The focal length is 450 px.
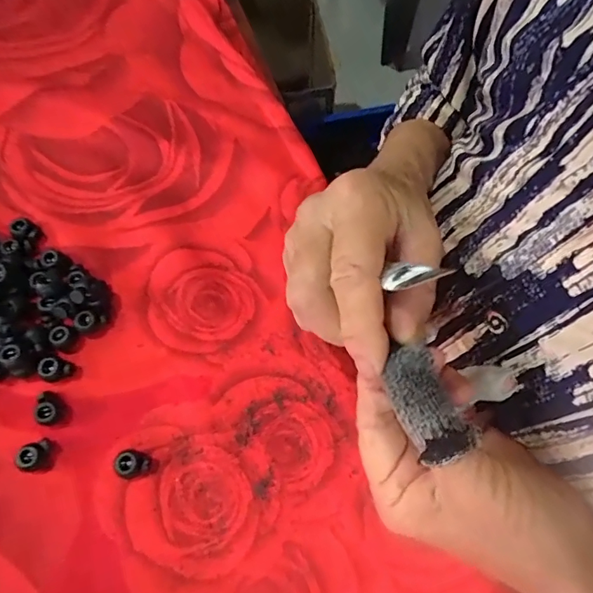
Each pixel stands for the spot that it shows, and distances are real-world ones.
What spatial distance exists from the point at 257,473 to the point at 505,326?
15.5 centimetres

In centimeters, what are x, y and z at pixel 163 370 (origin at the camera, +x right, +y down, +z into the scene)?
(-8.2, 4.5, 27.9)

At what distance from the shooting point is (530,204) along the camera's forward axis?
7.58 inches

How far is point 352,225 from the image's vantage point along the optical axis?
0.188m

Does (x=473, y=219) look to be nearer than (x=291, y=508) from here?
Yes

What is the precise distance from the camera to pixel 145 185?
0.326 metres

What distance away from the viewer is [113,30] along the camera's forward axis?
0.373m

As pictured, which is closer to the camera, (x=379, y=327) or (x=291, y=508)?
(x=379, y=327)

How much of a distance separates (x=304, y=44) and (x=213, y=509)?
822 mm

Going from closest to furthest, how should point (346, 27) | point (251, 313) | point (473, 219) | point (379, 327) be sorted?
point (379, 327) → point (473, 219) → point (251, 313) → point (346, 27)

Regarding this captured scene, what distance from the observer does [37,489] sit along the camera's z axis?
0.252m

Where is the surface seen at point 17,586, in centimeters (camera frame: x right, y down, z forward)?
(-14.3, 14.9, 23.3)

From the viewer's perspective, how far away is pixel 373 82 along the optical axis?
1523 mm

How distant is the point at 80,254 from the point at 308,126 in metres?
0.484

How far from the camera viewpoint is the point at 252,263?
304 mm

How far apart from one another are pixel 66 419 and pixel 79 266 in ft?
0.313

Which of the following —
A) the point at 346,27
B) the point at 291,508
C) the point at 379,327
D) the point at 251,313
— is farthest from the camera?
the point at 346,27

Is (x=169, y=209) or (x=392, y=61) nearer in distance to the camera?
(x=169, y=209)

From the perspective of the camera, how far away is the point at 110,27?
37.3 cm

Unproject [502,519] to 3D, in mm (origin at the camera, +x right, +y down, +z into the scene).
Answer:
(78, 85, 172)

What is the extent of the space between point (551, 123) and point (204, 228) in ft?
0.700

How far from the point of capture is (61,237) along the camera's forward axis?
12.17 inches

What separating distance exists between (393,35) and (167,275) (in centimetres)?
90.3
